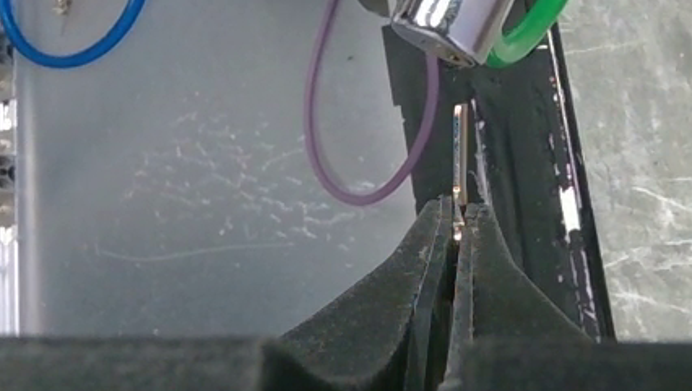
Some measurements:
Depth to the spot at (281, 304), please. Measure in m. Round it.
About 0.57 meters from the camera.
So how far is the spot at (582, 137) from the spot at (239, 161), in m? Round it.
approx 0.28 meters
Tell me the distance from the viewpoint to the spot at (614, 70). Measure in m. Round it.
About 0.47 meters.
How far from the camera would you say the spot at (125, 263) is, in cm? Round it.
Roughly 65 centimeters.
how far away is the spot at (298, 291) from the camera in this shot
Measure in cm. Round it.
Looks like 57 centimeters.
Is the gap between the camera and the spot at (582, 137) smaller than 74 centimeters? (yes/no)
yes
